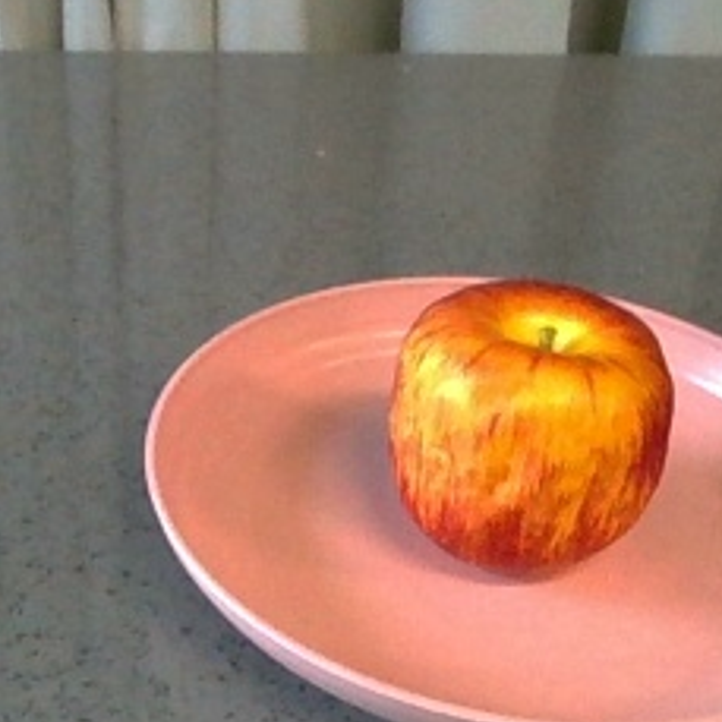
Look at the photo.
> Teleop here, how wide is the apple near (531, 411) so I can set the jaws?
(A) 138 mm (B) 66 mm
B
